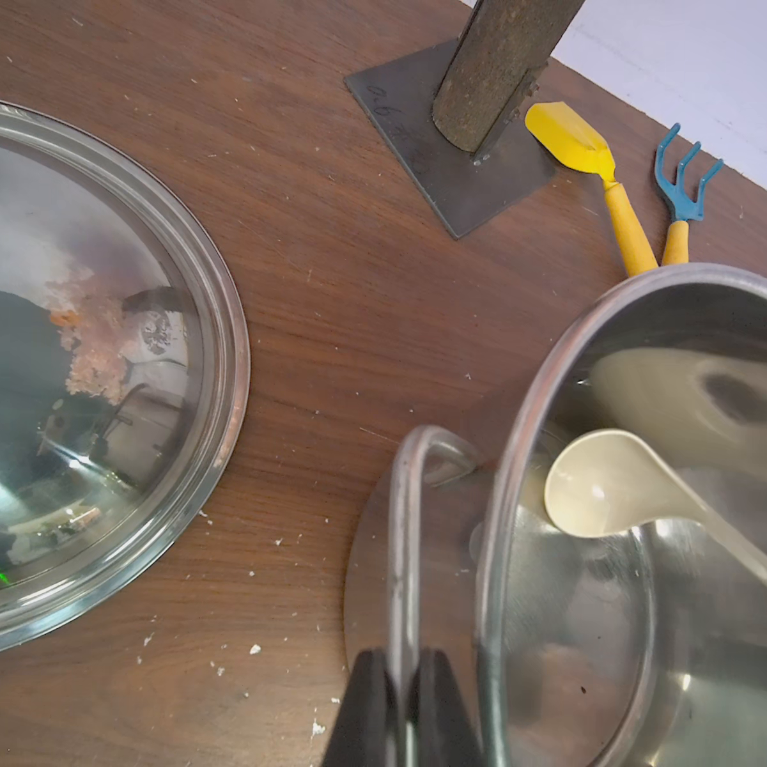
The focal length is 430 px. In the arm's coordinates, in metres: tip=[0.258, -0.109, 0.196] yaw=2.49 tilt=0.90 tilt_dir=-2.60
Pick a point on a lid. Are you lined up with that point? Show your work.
Lid: pixel (211, 371)
Where the gripper would land if lowered vertically: (399, 645)
Error right in the picture ≈ -0.047 m
Error up in the picture ≈ 0.119 m
Picture right, in the arm's axes = (cos(yaw), sin(yaw)) = (cos(2.49), sin(2.49)) = (-0.795, 0.606)
Picture up, in the arm's axes = (-sin(yaw), cos(yaw)) = (-0.606, -0.795)
Move = error right · picture right + error up · picture up = -0.047 · (-0.795, 0.606) + 0.119 · (-0.606, -0.795) = (-0.035, -0.123) m
Target = tip + move = (0.258, -0.109) + (-0.035, -0.123) = (0.223, -0.232) m
Length of the move = √((-0.035)² + (-0.123)²) = 0.128 m
Lined up (within 0.02 m)? 0.128 ≥ 0.02, so no
